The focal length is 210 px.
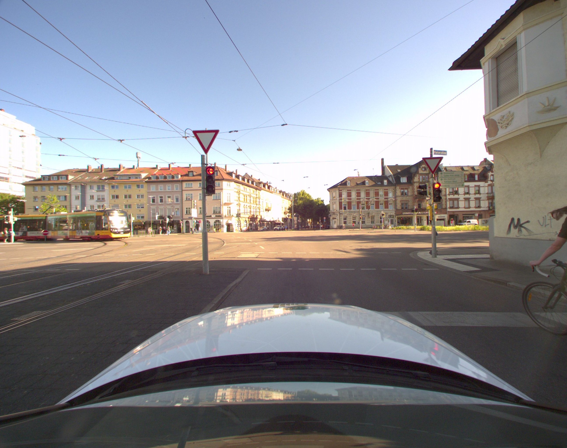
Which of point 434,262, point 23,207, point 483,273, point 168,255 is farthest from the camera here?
point 23,207

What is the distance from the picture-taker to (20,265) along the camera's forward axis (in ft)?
27.8

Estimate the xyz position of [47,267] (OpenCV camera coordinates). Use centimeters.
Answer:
(-894, 164, 791)

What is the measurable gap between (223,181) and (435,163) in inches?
2170

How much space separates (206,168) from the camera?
6.23m

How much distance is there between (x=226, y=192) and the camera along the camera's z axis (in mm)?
58451

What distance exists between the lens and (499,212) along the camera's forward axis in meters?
7.39

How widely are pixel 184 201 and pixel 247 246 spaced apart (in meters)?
51.7

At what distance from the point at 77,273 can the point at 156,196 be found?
2370 inches

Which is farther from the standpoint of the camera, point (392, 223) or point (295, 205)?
point (295, 205)

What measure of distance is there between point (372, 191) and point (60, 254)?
58968 millimetres

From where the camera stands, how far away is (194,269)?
7.04 metres

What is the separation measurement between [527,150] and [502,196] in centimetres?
158

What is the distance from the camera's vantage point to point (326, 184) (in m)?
22.7

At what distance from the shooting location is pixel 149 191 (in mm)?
58267

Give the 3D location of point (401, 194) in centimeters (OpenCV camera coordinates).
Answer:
(3072, -750, 5715)

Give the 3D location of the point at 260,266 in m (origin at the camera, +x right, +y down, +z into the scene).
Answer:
(-0.94, 1.52, 7.39)

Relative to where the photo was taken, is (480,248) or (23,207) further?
(23,207)

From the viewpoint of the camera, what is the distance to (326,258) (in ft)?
29.2

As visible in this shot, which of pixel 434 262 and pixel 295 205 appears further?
pixel 295 205

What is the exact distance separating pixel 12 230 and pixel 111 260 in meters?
29.2

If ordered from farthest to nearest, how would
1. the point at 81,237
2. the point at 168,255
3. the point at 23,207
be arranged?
the point at 23,207 > the point at 81,237 > the point at 168,255

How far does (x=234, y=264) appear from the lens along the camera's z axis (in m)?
7.66
